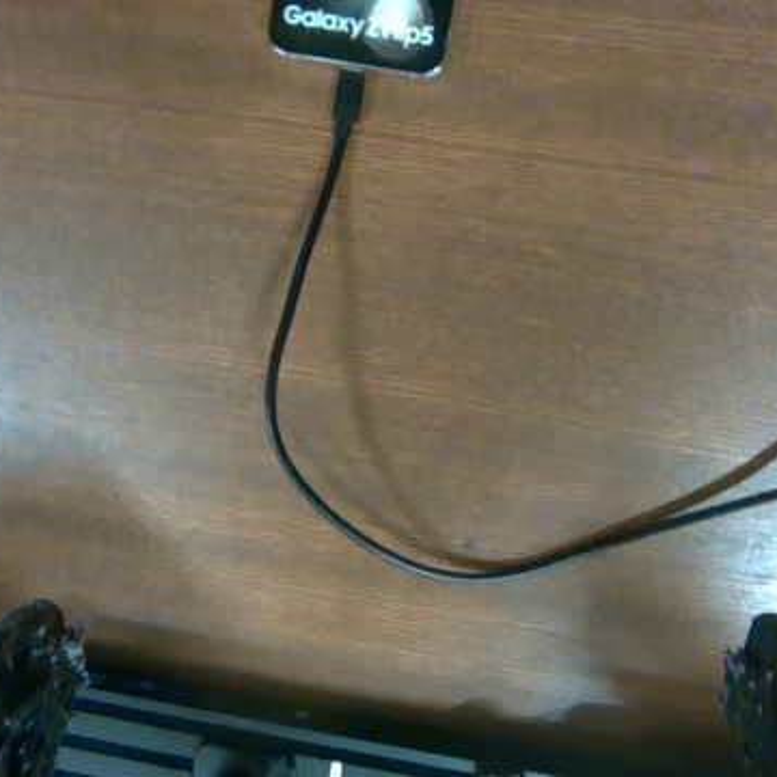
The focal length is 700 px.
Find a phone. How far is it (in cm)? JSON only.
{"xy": [357, 33], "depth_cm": 27.2}
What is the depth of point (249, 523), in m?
0.317
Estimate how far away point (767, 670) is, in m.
0.088
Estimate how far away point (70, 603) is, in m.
0.335
